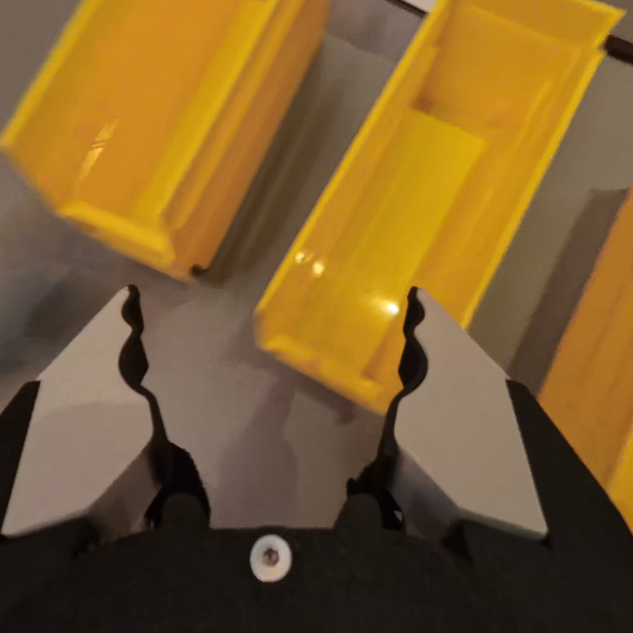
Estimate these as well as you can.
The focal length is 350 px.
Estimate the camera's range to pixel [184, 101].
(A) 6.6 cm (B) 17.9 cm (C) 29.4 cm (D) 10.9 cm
C
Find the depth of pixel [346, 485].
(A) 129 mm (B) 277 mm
B
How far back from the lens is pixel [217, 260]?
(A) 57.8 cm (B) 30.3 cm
B
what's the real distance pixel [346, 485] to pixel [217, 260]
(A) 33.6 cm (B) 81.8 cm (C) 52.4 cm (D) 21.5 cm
D
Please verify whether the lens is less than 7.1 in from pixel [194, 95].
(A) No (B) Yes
A
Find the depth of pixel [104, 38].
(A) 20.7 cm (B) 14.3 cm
A
